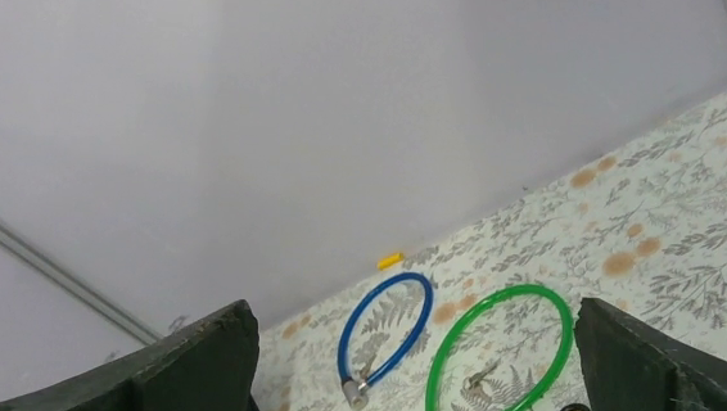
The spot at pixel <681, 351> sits 97 mm from the camera.
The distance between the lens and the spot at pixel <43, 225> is 1070 mm.
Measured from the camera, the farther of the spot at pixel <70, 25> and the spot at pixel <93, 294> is the spot at pixel <93, 294>.
